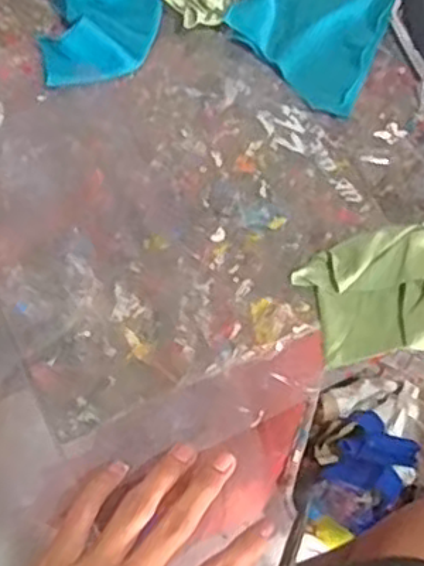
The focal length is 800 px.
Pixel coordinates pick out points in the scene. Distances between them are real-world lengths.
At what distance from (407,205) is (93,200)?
19.9cm

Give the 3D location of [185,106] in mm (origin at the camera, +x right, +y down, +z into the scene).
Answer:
(-18, -116, 543)

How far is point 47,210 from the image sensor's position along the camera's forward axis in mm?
502

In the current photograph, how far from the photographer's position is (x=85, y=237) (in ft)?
1.63

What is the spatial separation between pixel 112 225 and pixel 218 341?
0.10m

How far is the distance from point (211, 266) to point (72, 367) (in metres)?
0.10

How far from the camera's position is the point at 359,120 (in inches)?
21.62

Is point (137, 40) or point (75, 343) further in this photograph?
point (137, 40)

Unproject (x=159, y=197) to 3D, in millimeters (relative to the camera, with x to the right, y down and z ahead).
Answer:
(-34, -53, 511)

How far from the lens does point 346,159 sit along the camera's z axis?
0.53 meters

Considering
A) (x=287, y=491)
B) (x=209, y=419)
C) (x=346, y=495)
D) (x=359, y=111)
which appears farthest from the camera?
(x=346, y=495)

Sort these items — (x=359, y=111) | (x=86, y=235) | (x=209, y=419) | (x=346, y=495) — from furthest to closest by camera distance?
(x=346, y=495)
(x=359, y=111)
(x=86, y=235)
(x=209, y=419)

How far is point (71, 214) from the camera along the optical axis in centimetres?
50.1

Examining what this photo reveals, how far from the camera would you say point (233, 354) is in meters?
0.47

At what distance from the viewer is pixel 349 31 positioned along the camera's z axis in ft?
1.85

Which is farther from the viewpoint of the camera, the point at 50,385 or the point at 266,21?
the point at 266,21

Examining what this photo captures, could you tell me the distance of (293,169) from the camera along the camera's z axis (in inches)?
20.81

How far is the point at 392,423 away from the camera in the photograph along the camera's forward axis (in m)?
0.99

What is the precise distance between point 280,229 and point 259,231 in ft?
0.04

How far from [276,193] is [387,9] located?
0.532 ft

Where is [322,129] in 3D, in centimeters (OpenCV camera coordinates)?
(7.3, -10.0, 54.2)

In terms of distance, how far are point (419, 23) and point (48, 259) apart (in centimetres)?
30.7

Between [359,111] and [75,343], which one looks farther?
[359,111]
